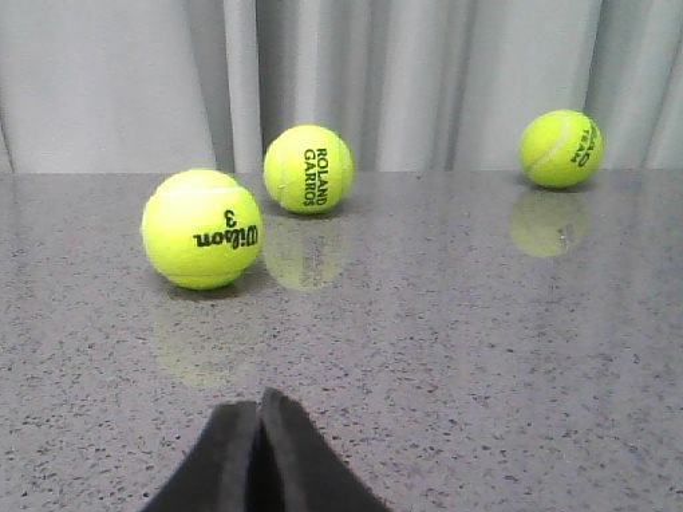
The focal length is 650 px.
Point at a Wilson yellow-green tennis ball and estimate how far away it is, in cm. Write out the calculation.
Location: (200, 215)
Endpoints: (142, 229), (261, 229)
Size in the image = 261 - 142 = 119 px
Physical size ≈ 6.6 cm
Distance from the camera = focal length * physical size / size in the image = 650 * 6.6 / 119 = 36.1 cm
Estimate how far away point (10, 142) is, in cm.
63.5
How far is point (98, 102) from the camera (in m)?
0.616
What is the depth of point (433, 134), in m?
0.641
